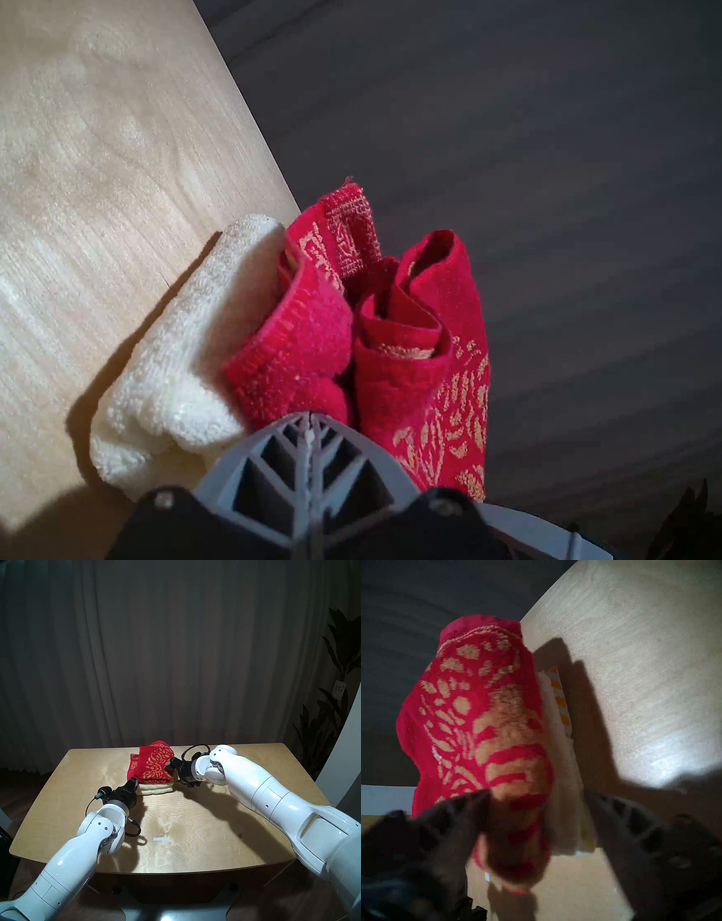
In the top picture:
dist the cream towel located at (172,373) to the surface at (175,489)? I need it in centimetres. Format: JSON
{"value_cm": 4.4}
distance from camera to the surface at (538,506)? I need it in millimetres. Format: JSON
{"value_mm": 1193}
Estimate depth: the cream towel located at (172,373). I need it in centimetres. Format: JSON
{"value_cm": 11.2}
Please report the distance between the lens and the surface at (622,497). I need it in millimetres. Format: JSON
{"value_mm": 1158}
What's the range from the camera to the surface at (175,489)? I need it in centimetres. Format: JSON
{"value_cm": 7.4}
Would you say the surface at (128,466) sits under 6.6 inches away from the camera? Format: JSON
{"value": true}
